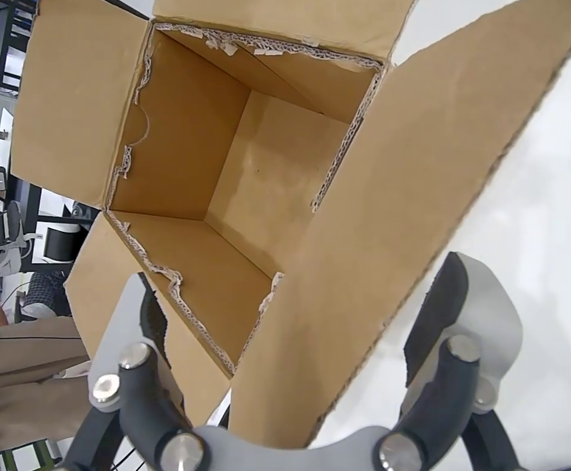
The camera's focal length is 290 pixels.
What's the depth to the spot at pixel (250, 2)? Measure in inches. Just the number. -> 8.6
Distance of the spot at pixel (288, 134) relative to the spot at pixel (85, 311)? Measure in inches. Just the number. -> 13.0
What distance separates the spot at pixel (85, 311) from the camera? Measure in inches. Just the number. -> 13.8
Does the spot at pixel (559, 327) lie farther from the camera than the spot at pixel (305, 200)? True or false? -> False
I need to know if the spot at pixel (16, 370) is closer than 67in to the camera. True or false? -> True
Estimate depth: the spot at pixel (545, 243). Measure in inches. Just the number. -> 8.8
